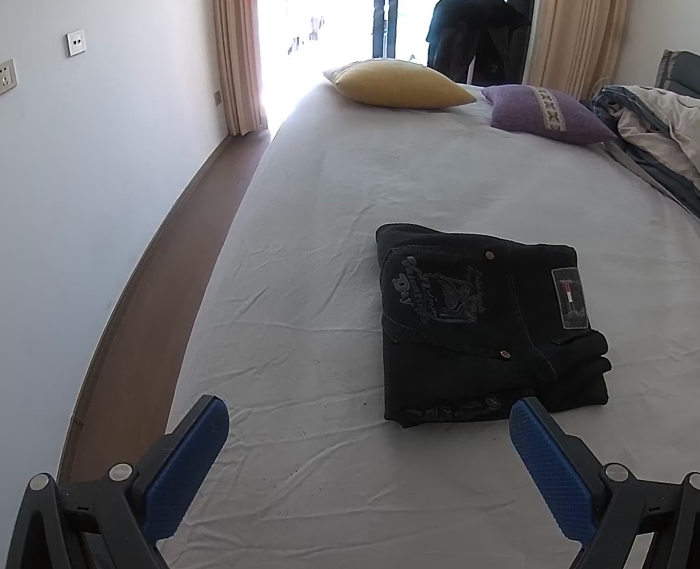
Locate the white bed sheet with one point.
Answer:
(323,498)

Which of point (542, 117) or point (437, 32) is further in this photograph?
point (437, 32)

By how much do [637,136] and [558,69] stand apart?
66.92 inches

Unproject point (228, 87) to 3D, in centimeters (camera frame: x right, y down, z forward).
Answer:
(-82.6, -131.7, 187.7)

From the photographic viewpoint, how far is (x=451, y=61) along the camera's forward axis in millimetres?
1790

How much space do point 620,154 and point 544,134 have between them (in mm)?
374

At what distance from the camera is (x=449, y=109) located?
2.955ft

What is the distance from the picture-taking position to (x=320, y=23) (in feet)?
6.45

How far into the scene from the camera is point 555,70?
189.6 cm

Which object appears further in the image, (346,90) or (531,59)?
(531,59)

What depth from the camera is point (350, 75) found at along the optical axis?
2.661ft

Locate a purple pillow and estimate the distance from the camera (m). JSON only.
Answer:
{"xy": [545, 113], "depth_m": 0.827}

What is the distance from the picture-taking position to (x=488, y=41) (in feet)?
5.44

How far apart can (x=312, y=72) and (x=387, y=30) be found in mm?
663

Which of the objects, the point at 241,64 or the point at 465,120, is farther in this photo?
the point at 241,64

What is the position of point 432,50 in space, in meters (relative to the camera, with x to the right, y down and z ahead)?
(0.498, -1.524, 1.765)

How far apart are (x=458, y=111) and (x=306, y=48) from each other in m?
1.88

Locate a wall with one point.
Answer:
(48, 194)

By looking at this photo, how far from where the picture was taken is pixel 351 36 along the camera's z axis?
205.2 centimetres

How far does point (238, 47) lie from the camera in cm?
168.5

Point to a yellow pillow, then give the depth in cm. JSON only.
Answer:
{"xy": [398, 83], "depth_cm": 82.9}
